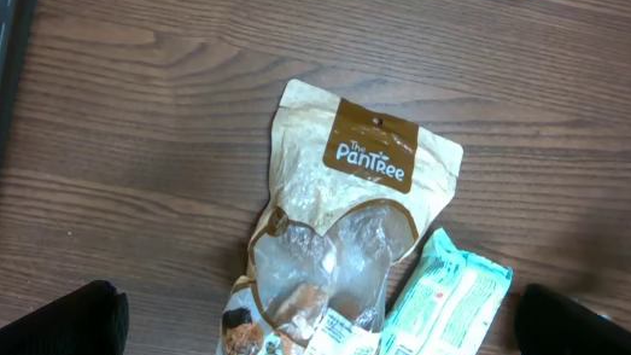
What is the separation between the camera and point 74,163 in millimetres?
298

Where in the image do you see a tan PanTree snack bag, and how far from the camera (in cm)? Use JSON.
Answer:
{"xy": [346, 207], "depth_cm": 28.2}

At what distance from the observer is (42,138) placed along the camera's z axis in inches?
11.60

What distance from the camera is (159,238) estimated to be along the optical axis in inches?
12.08

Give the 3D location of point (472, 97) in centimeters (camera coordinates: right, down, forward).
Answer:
(13.1, -6.7, 32.8)

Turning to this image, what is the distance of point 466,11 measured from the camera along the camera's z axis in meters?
0.32

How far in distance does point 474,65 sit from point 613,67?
0.417 ft

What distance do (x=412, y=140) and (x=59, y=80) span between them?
0.906 feet

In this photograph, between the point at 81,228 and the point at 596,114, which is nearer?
the point at 81,228

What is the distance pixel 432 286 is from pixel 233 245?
15.8 centimetres

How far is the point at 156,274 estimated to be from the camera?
308 mm

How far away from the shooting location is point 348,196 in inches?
11.12

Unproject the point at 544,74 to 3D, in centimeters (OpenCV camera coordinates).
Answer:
(19.6, -8.8, 33.3)

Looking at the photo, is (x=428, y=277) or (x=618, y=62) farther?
(x=618, y=62)

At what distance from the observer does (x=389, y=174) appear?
0.29m

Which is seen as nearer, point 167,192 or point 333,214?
point 333,214

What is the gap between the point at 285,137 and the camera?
29.3 centimetres

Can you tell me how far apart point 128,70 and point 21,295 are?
19.2 cm
